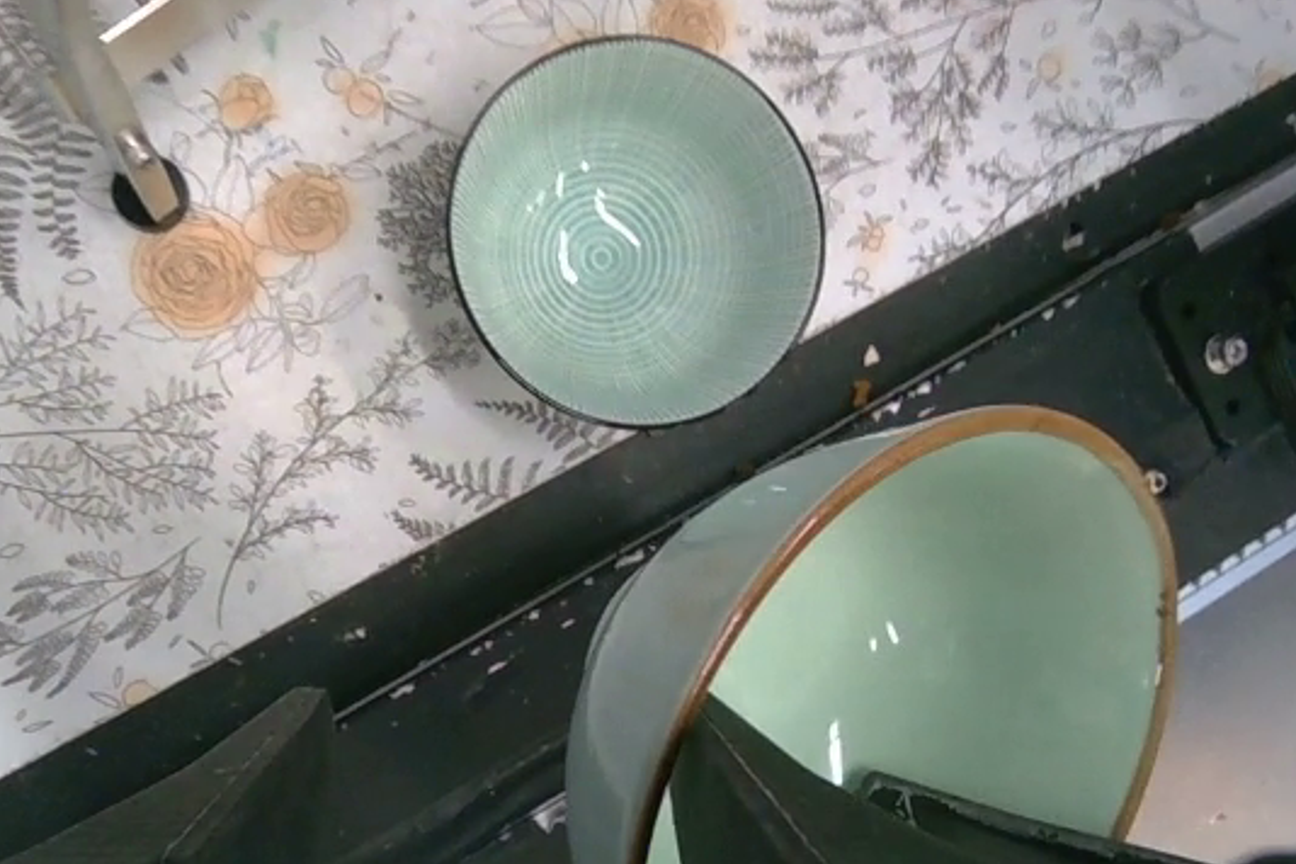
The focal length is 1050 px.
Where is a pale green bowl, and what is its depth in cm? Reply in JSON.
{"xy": [632, 190], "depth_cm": 33.3}
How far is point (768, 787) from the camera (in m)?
0.10
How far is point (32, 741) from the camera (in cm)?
33.3
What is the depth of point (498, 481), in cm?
35.3
